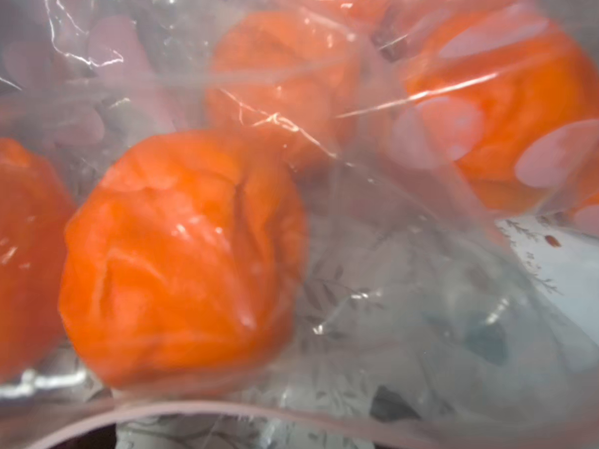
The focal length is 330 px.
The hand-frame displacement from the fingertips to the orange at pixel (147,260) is 27 mm left, 42 mm up and 9 mm forward.
